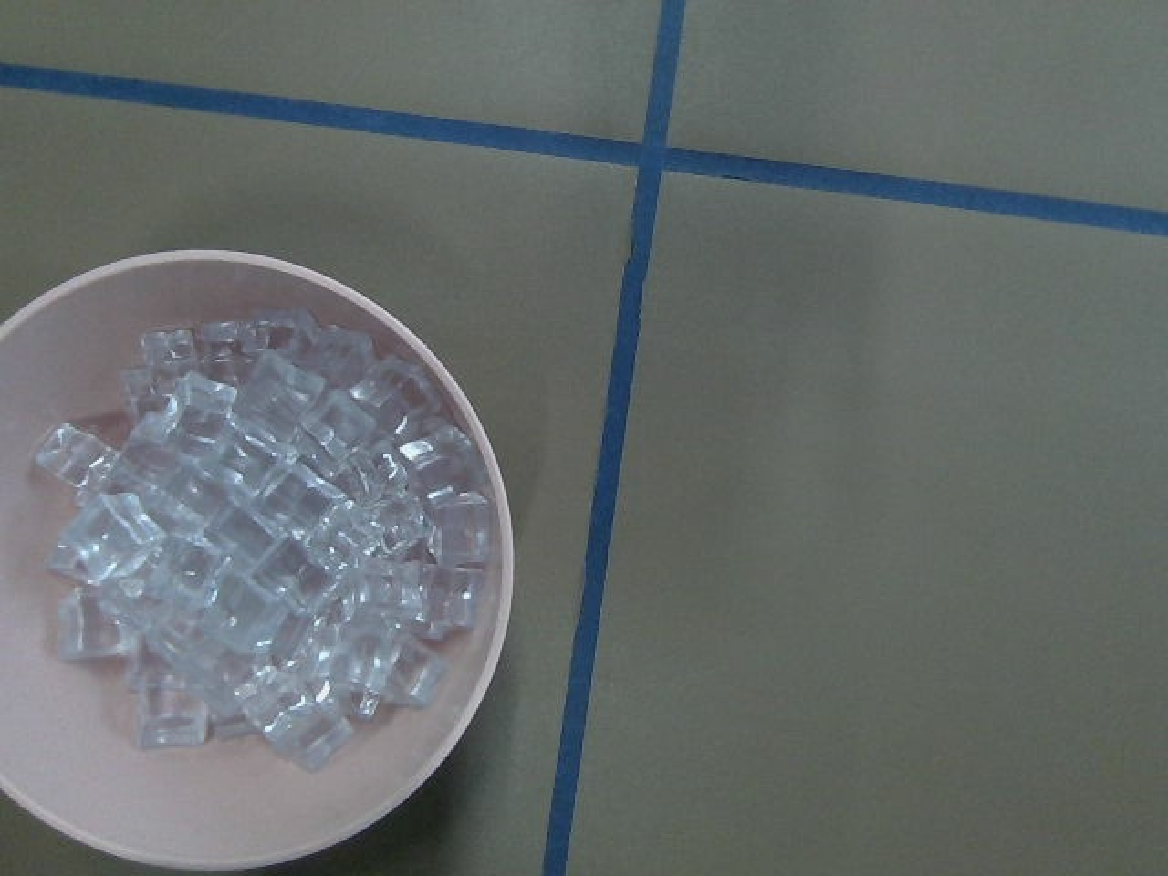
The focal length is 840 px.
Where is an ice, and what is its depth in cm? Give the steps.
Pixel: (92, 634)
Endpoints: (96, 592), (96, 657)
Apparent size = 657 − 592 = 65 px
Actual size ≈ 2.5 cm
Depth = focal length × actual size ÷ apparent size = 840 × 2.5 ÷ 65 = 32.3 cm
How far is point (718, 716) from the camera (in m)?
0.37
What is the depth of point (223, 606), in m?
0.32
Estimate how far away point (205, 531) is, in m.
0.31
